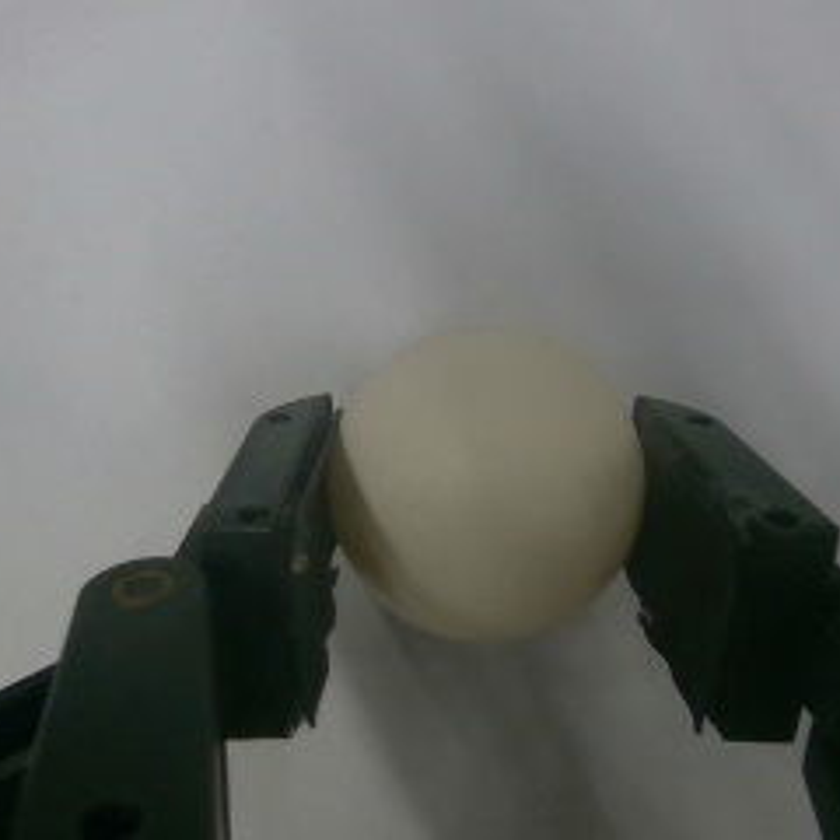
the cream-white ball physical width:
30 millimetres
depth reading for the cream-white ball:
72 millimetres
